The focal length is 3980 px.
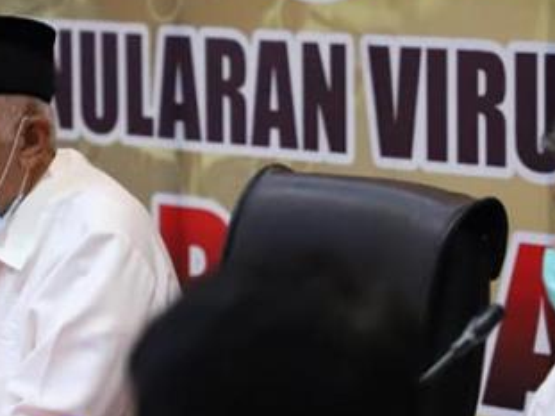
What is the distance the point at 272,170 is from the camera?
5.64m

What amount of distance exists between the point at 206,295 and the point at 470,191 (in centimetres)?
513

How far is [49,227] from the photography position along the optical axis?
564 cm

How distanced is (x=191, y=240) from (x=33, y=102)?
294 centimetres

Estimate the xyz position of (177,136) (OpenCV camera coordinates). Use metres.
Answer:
(-0.22, -0.16, 8.66)

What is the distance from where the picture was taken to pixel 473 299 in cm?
515

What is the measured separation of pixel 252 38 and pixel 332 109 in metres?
0.35

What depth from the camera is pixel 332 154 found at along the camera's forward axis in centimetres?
808

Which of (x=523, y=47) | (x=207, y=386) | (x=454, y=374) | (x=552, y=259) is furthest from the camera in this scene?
(x=523, y=47)

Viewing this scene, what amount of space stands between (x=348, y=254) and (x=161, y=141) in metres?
3.40

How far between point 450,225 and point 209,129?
344 centimetres

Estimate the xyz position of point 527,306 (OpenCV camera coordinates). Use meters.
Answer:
(0.47, 0.18, 7.47)

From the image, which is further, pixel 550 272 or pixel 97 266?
pixel 97 266

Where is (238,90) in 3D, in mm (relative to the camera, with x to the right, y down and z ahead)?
(-83, -249, 8398)

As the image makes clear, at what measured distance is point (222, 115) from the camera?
8.47 metres

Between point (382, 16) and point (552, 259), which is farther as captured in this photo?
point (382, 16)

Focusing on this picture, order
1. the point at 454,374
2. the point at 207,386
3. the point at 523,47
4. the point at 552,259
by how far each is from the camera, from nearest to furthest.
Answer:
the point at 207,386 < the point at 552,259 < the point at 454,374 < the point at 523,47

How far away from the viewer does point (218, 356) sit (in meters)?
2.46

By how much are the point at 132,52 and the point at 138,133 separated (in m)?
0.18

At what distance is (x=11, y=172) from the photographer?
569 centimetres

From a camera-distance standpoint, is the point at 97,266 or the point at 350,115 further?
the point at 350,115

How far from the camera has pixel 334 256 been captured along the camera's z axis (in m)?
2.64

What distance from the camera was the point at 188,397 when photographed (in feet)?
8.11
